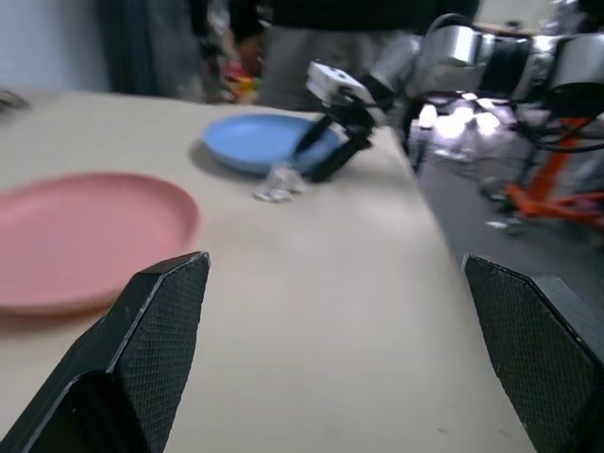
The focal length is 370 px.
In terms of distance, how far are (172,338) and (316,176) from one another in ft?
1.271

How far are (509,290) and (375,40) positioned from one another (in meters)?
0.913

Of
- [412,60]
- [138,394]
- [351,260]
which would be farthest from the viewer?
[412,60]

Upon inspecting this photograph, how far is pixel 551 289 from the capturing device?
0.231 feet

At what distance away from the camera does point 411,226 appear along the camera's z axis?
0.388 m

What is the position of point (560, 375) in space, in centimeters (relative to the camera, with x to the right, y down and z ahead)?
(4.6, 2.6, 6.5)

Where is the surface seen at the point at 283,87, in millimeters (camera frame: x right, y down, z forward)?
(-48, -345, 897)

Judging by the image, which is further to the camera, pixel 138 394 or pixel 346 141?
pixel 346 141

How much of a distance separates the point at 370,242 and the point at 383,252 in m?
0.018

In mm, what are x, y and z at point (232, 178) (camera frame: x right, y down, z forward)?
(-85, -61, 445)

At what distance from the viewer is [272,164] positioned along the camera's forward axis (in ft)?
1.426

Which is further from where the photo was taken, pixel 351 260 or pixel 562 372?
pixel 351 260

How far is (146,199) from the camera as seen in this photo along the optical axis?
1.215ft

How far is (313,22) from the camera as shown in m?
0.859

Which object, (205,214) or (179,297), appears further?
(205,214)

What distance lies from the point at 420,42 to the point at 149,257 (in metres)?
0.373

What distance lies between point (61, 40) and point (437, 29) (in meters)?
0.961

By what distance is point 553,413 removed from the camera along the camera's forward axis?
0.220 feet

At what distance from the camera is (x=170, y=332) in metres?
0.074

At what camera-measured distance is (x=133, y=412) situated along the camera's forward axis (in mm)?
60

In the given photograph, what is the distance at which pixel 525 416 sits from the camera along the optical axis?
75 mm

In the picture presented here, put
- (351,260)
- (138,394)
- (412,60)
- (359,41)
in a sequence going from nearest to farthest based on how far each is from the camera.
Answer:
(138,394) → (351,260) → (412,60) → (359,41)

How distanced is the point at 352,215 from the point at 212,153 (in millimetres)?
192
